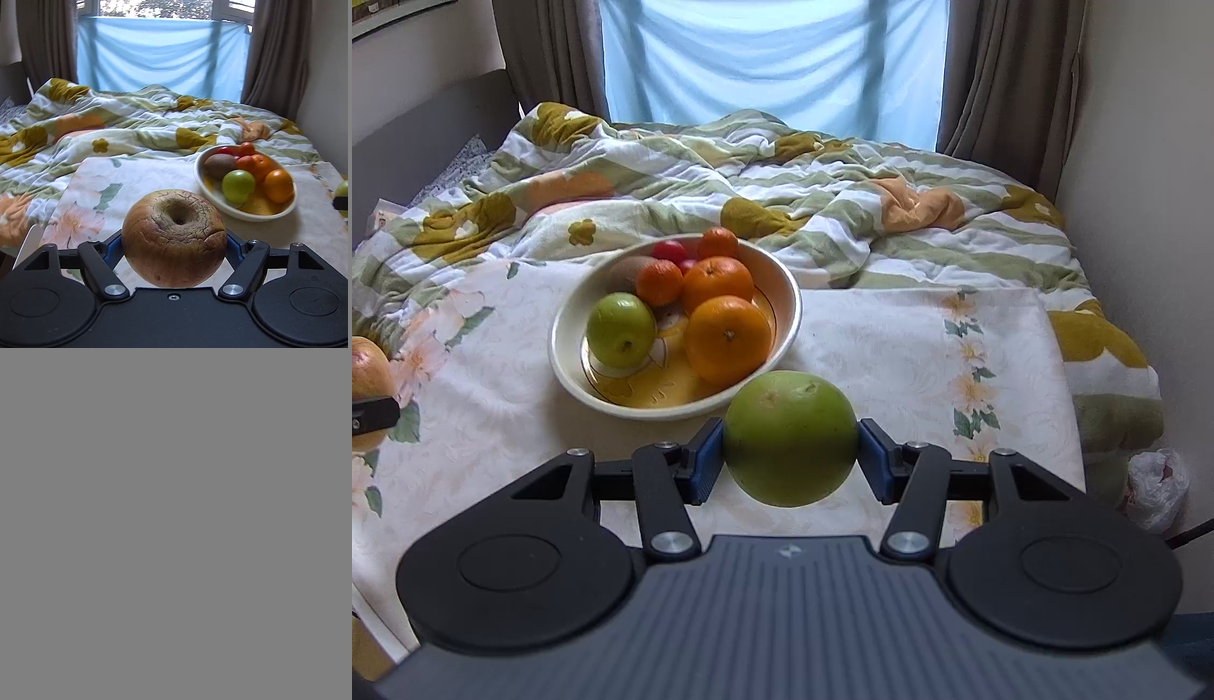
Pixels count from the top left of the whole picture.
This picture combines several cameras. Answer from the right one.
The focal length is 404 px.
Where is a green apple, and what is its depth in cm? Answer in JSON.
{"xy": [789, 439], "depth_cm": 11.4}
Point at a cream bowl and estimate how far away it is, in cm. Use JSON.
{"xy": [568, 371], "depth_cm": 25.5}
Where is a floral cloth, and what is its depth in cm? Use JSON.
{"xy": [917, 345], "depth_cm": 31.0}
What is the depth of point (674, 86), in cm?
132.4
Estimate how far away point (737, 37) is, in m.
1.161
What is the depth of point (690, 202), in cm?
76.8
